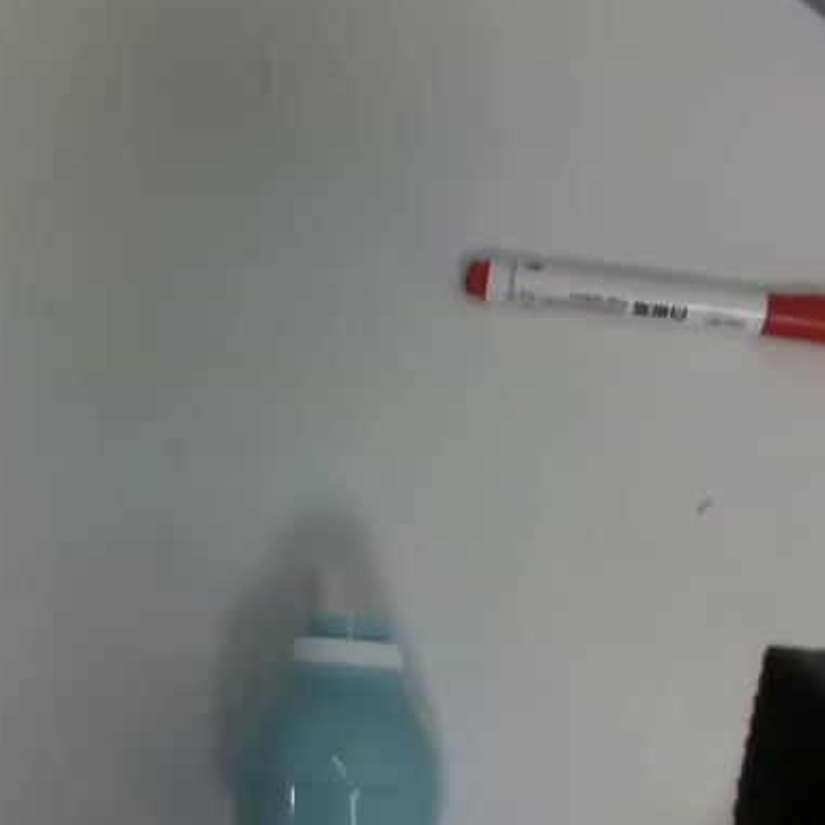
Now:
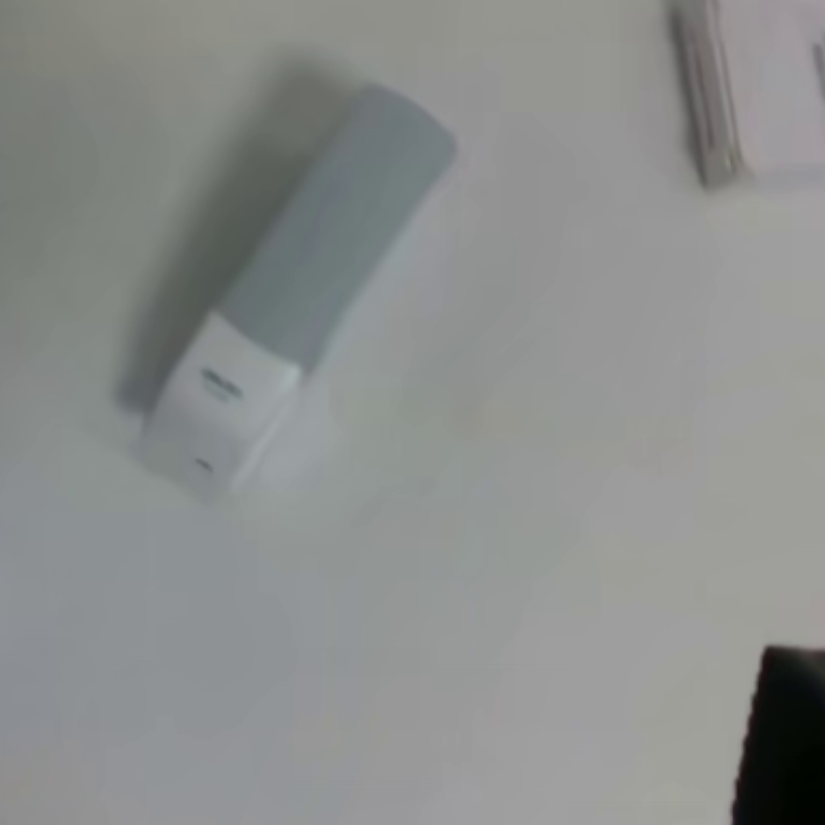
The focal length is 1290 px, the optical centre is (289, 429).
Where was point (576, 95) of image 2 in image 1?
out of view
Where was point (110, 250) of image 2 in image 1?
out of view
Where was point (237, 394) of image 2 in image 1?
out of view
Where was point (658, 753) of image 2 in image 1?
out of view
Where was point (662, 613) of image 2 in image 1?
out of view
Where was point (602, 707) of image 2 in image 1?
out of view
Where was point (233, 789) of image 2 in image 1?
out of view
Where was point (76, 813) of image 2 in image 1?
out of view
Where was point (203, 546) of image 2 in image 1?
out of view
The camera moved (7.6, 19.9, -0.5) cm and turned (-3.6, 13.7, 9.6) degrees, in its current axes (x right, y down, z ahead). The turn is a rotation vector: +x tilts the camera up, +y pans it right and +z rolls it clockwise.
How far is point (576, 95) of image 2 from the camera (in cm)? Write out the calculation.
Same point in image 1: out of view, so can't triangulate
Estimated depth: about 48.8 cm
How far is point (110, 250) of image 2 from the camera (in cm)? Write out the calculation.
Same point in image 1: out of view, so can't triangulate
Estimated depth: about 46.0 cm
